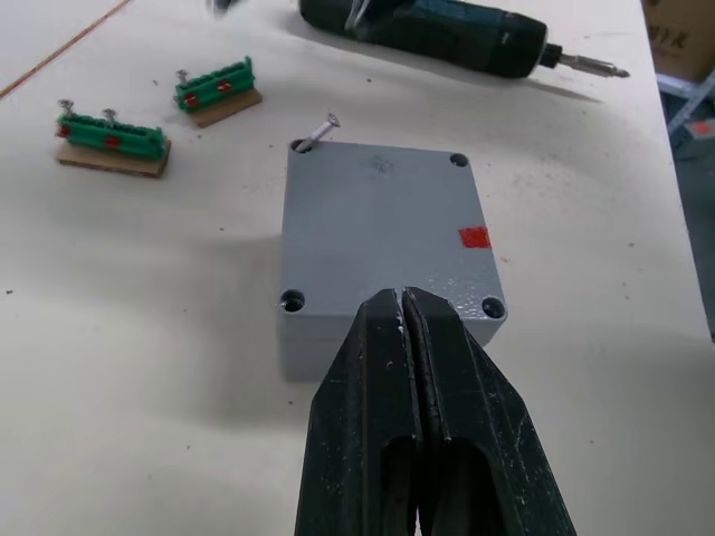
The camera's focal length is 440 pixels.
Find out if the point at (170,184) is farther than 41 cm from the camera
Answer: no
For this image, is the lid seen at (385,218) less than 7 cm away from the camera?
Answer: no
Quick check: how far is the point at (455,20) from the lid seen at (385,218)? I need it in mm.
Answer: 205 mm
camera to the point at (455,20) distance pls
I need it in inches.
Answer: 11.4 in
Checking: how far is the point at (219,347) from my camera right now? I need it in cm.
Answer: 17.8 cm
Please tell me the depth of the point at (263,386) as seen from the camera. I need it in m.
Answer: 0.172 m
